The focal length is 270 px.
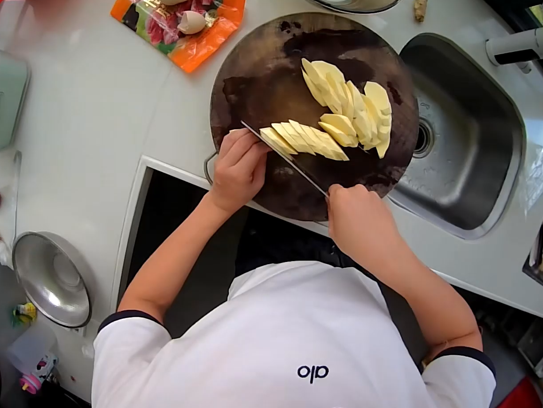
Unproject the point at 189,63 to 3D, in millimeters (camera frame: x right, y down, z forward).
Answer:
(-128, -226, 382)

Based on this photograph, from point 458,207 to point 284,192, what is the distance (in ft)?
1.909

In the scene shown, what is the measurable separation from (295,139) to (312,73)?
0.103 meters

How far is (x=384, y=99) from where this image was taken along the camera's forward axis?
1.219 feet

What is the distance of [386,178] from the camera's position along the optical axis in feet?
1.388

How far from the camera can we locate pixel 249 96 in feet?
1.250

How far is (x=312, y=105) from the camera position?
1.268 feet

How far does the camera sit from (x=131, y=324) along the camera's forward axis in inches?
11.00

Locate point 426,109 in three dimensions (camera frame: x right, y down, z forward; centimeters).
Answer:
(43.6, -25.4, 63.4)

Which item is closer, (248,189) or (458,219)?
(248,189)

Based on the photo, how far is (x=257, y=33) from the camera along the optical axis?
1.149ft

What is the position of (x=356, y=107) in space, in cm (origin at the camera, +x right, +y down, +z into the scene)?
(12.5, -13.6, 36.1)

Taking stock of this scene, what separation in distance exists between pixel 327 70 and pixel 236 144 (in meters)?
0.175

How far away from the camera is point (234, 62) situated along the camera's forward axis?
1.193 ft

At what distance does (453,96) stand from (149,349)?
2.932 ft

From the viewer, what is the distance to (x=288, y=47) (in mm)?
359

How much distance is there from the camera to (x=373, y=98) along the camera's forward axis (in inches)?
14.63

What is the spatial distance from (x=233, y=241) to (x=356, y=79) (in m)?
0.449

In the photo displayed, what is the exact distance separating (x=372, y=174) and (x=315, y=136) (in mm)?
124
